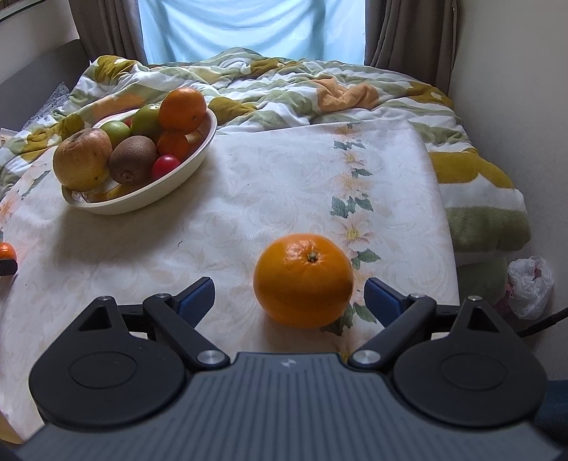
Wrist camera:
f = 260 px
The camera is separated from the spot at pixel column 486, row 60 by 60.8 centimetres.
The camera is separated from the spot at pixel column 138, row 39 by 107.2 centimetres.
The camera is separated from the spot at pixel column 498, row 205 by 33.5 centimetres.
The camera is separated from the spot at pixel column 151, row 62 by 127.0 centimetres.
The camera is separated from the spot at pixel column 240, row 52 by 106.6 centimetres.
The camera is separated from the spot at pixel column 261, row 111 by 58.5 centimetres.
